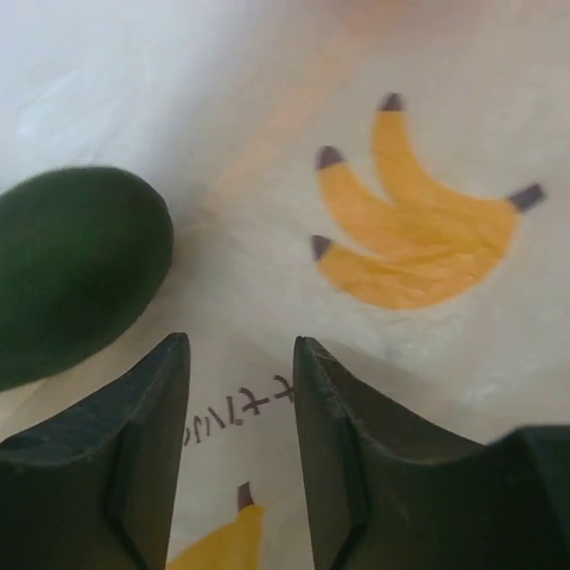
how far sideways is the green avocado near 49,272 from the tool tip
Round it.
left by 0.06 m
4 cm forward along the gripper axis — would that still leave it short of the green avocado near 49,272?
no
